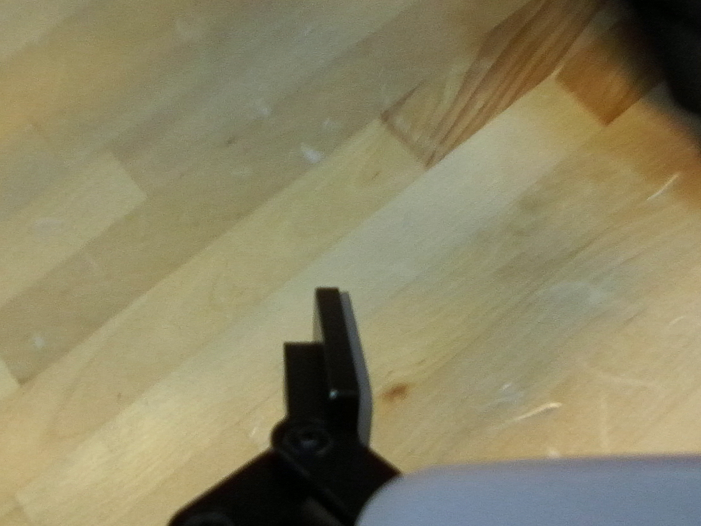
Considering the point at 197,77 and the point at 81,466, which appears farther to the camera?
the point at 197,77

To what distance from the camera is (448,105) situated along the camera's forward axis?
0.26 meters

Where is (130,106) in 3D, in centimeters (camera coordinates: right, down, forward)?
(-8.4, -6.0, 24.9)

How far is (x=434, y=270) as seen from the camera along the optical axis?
240 millimetres

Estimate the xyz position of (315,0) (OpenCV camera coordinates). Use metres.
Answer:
(-0.014, -0.104, 0.268)

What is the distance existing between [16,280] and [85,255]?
1.02 inches

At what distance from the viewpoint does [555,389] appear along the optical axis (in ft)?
0.76

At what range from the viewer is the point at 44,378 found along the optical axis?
0.22 m

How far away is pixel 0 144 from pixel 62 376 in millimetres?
94

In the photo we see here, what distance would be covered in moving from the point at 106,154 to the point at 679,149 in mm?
210

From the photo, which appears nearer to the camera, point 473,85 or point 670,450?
point 670,450

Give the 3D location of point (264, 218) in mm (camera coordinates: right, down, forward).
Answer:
(-31, -16, 241)

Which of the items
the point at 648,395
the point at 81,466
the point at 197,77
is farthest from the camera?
the point at 197,77

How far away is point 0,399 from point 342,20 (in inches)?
7.50

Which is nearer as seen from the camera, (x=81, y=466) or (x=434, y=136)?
(x=81, y=466)

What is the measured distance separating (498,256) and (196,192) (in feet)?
0.36

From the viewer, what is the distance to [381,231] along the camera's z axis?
0.24m

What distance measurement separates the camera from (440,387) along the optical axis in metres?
0.23

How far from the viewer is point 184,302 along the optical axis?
230 millimetres

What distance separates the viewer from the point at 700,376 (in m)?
0.24

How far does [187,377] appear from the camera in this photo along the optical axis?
0.22 meters

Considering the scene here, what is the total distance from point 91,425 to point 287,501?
0.14m

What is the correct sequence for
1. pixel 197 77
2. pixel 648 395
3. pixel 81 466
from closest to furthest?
pixel 81 466 → pixel 648 395 → pixel 197 77
